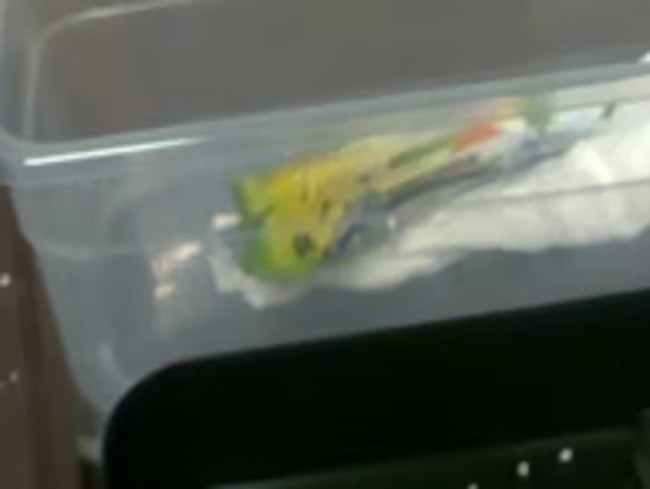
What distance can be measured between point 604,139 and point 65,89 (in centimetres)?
16.7

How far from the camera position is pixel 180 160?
245mm

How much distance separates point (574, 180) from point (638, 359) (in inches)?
2.54

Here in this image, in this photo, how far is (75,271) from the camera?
27.3cm

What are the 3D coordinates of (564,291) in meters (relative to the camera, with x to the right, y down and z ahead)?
(0.066, 0.012, 0.342)

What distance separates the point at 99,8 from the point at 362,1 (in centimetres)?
9.0

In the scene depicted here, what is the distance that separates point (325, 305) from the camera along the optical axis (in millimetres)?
323

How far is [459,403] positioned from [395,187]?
59mm

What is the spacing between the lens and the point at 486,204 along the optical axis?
13.35 inches

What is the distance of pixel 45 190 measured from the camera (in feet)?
0.81

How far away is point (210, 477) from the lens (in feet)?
0.98

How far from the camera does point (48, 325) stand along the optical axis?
32.9 centimetres

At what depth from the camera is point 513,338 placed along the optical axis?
0.962ft

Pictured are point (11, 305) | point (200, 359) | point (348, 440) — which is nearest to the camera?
point (200, 359)

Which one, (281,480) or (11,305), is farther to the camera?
(11,305)

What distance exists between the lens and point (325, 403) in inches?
11.56

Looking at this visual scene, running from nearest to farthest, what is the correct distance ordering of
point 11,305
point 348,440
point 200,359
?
point 200,359, point 348,440, point 11,305

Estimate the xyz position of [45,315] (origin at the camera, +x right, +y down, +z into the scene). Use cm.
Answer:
(-8.6, 2.2, 33.2)

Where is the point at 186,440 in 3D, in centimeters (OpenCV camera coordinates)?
(-3.6, 5.0, 28.9)

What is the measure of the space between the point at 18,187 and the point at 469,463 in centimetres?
14.1

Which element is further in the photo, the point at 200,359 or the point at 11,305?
the point at 11,305

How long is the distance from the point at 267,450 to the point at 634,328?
9.6 centimetres

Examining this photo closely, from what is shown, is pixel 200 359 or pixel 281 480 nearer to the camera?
pixel 200 359
